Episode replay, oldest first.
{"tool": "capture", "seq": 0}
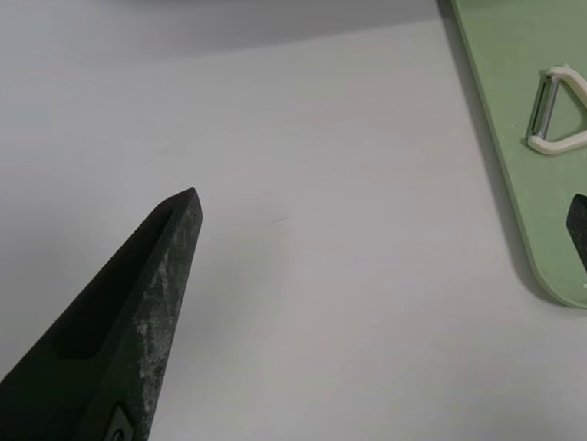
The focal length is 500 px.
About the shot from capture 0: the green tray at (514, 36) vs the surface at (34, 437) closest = the surface at (34, 437)
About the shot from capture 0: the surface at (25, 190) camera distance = 33.7 cm
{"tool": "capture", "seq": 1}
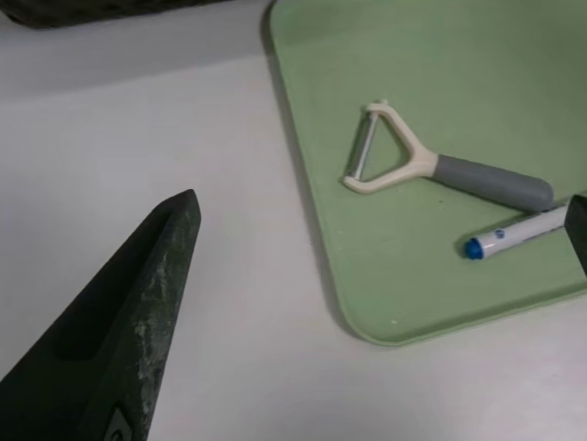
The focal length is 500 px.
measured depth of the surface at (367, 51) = 36.7 cm
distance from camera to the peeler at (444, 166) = 33.0 cm
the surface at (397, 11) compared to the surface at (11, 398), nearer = the surface at (11, 398)
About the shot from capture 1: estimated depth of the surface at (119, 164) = 35.0 cm
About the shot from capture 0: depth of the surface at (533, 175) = 31.3 cm
